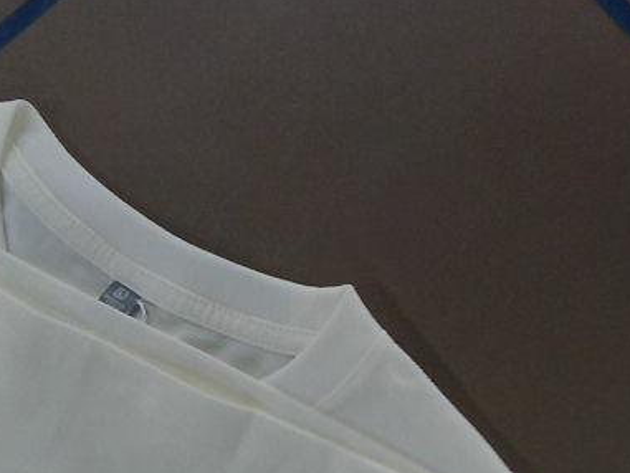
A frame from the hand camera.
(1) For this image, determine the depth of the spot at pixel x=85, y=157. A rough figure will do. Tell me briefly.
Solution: Its depth is about 0.34 metres.
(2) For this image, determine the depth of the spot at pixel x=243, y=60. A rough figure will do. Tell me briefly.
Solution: Its depth is about 0.33 metres.
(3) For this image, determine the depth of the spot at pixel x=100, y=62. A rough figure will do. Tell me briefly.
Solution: Its depth is about 0.34 metres.
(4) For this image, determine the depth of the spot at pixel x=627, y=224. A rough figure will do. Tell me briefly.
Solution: Its depth is about 0.29 metres.
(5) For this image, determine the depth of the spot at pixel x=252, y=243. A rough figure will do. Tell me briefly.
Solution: Its depth is about 0.32 metres.
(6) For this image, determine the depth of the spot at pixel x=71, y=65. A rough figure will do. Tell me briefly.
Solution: Its depth is about 0.34 metres.
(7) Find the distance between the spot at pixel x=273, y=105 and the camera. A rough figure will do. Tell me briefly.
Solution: Around 0.33 metres.
